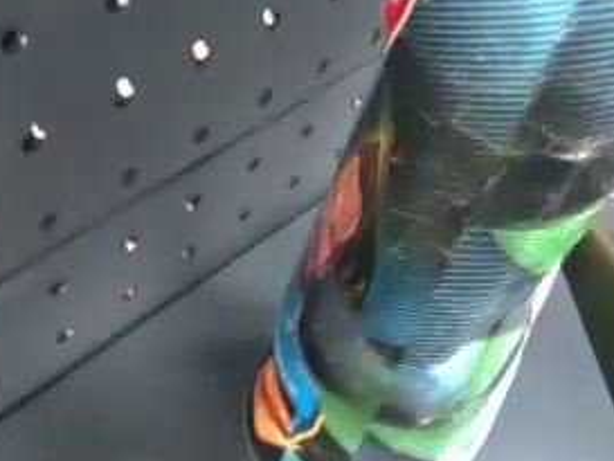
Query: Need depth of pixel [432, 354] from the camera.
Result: 14.2 cm
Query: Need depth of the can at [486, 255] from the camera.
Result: 12.3 cm
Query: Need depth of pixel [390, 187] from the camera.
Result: 12.5 cm
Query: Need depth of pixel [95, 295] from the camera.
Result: 20.1 cm
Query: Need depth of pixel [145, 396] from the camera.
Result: 21.6 cm
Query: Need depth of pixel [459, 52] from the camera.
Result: 10.3 cm
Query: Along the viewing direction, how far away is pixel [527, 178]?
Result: 11.2 cm
